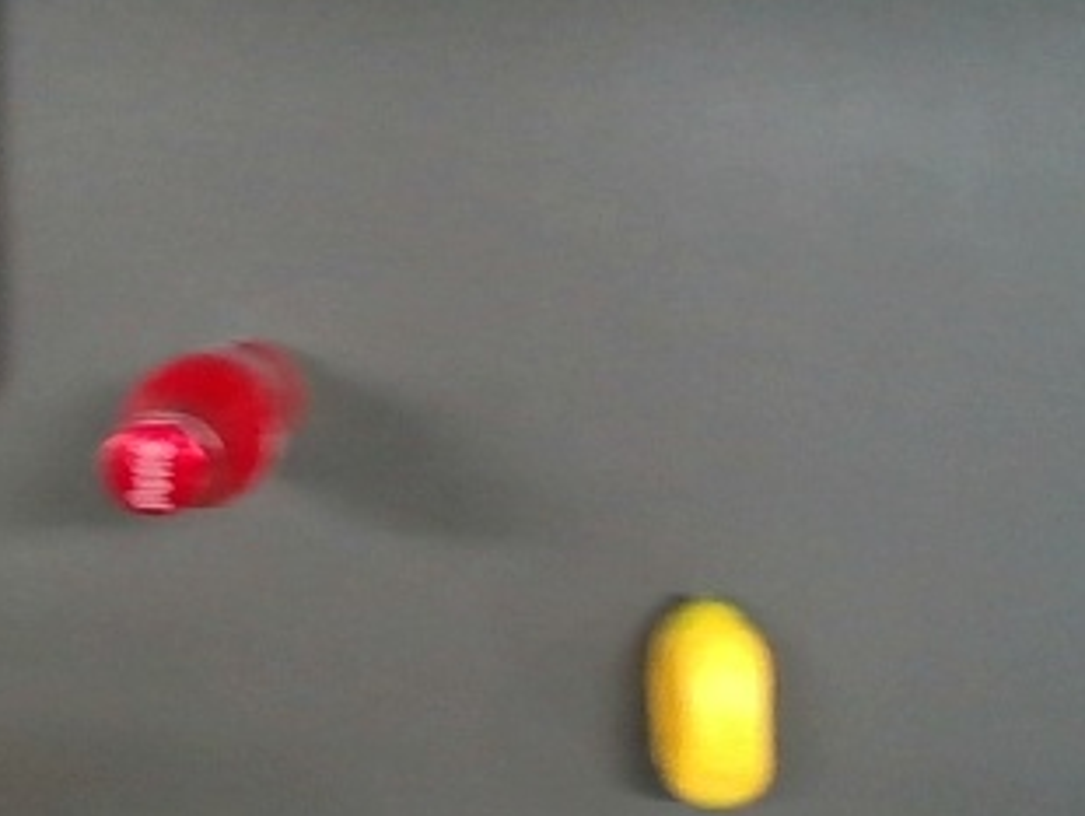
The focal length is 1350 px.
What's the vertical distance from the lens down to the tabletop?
55.9 cm

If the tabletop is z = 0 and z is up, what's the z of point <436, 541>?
0.0 cm

